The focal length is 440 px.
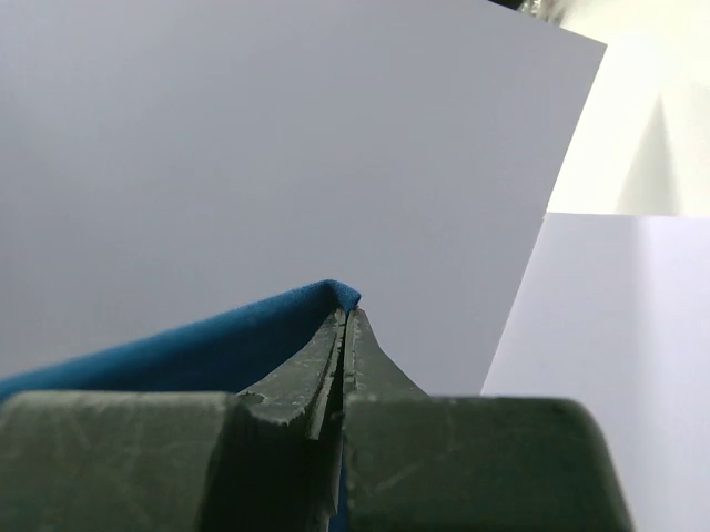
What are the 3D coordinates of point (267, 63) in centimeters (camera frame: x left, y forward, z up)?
(17.7, 79.9, 36.8)

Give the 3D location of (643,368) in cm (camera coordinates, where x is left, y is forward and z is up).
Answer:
(-30.3, 46.8, -11.3)

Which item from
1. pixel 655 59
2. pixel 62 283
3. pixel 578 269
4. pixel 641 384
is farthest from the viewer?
pixel 62 283

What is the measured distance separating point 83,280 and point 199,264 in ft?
0.77

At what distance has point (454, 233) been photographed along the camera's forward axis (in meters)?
0.84

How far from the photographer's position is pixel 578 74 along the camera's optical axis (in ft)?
2.60

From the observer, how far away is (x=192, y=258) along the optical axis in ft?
2.77

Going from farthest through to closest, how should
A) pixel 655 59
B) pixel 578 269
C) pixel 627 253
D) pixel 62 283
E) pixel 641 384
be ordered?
pixel 62 283, pixel 655 59, pixel 578 269, pixel 627 253, pixel 641 384

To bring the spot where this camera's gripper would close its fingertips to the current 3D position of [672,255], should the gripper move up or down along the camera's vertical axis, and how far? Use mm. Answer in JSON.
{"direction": "up", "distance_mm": 28}

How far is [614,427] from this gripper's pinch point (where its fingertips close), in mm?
466

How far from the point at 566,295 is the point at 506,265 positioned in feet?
0.59

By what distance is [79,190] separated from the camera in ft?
2.72

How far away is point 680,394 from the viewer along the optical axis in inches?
16.23

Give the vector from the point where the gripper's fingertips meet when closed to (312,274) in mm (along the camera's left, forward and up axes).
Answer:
(95, 701, -2)

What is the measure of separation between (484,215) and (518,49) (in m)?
0.31

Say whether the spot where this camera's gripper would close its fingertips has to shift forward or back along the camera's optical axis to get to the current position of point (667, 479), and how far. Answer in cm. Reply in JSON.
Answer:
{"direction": "forward", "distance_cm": 24.5}

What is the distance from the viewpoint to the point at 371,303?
2.816ft

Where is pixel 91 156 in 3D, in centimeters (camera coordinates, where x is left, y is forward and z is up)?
(51.7, 82.0, 20.3)

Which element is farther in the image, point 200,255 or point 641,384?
point 200,255

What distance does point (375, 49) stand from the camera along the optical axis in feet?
2.60

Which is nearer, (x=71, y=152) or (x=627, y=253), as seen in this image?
(x=627, y=253)

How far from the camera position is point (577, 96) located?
798 mm

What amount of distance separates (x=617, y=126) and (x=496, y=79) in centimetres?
26.6

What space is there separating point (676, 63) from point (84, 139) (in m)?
1.05

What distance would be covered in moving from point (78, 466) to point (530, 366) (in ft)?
2.48

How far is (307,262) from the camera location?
84.7 cm

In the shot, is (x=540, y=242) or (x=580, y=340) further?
(x=540, y=242)
